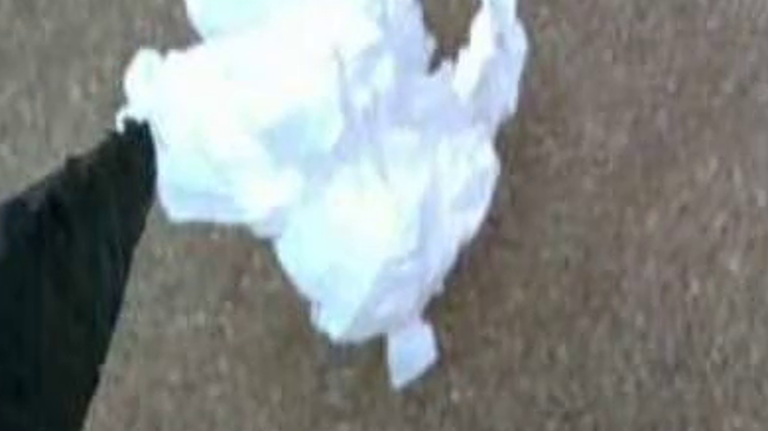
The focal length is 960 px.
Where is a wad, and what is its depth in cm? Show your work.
Location: (333, 142)
Edge pixels: (126, 68), (494, 195)
Size in pixels = sqrt((494 - 126)^2 + (195 - 68)^2) = 389 px
True size ≈ 6.6 cm
Depth = focal length * true size / size in pixels = 960 * 6.6 / 389 = 16.3 cm
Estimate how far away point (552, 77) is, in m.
0.21
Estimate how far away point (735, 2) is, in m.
0.22
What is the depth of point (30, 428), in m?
0.09
